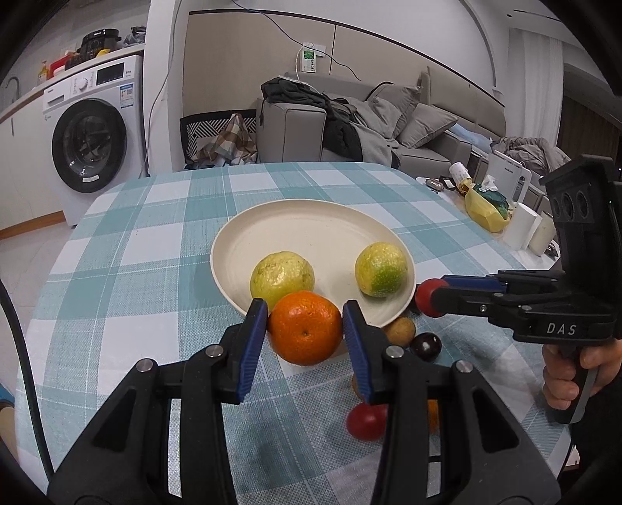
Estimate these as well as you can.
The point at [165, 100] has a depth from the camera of 811 mm.
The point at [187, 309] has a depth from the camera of 182 mm.
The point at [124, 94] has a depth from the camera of 669 mm.
